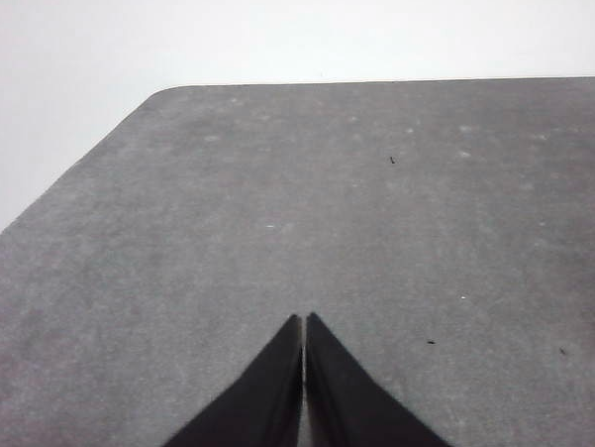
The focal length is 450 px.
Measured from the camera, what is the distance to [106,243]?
1.197 feet

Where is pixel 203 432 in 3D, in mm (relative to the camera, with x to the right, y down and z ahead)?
(-15, 33, 72)

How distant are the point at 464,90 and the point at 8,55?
69.7cm

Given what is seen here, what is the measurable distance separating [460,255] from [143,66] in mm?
587

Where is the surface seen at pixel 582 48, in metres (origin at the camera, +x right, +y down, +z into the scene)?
(0.422, -0.260, 0.658)

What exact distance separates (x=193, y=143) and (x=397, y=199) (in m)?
0.26

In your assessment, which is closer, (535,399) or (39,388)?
(535,399)

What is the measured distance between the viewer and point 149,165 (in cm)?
48.5

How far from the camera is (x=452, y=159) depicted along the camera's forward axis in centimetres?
46.4

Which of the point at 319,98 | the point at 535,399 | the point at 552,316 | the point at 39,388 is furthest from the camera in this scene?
the point at 319,98

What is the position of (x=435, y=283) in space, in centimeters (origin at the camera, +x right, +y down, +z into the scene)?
(9.4, 4.1, 30.7)

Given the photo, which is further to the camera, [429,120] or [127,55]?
[127,55]

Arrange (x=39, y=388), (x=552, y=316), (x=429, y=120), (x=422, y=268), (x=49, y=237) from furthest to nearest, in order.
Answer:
(x=429, y=120) > (x=49, y=237) > (x=422, y=268) > (x=552, y=316) > (x=39, y=388)

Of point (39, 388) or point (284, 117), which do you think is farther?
point (284, 117)

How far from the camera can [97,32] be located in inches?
26.90

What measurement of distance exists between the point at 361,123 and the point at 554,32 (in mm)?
343

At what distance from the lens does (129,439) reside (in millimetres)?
223

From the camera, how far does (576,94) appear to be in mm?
608

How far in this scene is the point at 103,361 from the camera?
0.27 m

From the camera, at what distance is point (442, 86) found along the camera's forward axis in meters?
0.66

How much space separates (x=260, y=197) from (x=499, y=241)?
20.6 centimetres

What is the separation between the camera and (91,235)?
376 mm

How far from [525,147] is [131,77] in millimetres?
580
